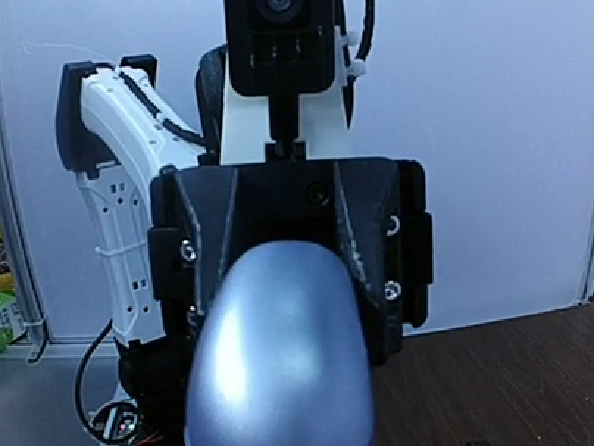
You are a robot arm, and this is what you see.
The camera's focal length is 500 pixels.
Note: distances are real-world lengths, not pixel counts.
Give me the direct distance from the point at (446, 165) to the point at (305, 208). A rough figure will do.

~63 cm.

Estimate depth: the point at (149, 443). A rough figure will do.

~55 cm.

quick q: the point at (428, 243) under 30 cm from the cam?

Yes.

